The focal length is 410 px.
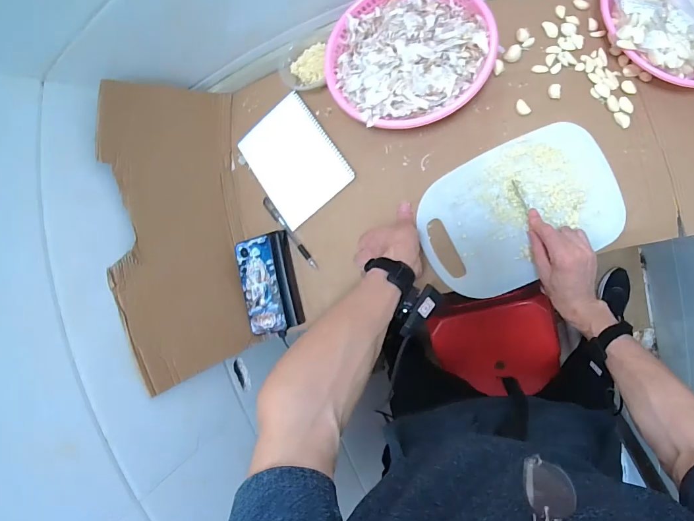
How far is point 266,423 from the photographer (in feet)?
1.01

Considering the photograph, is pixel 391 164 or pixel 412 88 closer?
pixel 412 88

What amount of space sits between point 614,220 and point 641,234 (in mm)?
55

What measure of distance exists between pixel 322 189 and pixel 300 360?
382 mm

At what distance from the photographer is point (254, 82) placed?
697 mm

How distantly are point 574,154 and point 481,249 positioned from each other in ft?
0.68

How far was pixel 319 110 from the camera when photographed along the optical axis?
668mm

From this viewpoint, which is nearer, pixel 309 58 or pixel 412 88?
pixel 412 88

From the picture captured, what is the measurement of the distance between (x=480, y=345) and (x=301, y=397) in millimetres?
705

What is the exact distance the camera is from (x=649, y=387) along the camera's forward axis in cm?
35.0

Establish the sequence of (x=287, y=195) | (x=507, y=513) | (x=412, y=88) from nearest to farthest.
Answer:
(x=507, y=513), (x=412, y=88), (x=287, y=195)

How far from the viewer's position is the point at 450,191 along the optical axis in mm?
608

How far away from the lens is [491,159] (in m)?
0.57

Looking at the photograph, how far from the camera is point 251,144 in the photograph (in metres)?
0.71

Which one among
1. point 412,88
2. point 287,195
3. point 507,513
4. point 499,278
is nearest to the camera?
point 507,513

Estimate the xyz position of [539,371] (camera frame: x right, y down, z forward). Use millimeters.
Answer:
(453, 263, 861)

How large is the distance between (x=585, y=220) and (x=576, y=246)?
7.9 centimetres

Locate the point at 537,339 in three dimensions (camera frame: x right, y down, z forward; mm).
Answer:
(439, 180, 855)

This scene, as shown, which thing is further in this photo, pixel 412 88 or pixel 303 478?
pixel 412 88

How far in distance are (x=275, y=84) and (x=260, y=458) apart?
62.7cm

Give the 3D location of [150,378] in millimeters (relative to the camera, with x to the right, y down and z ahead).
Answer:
(-286, 146, 505)

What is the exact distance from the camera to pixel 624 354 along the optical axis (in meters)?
0.40

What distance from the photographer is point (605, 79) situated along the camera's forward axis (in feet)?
1.66
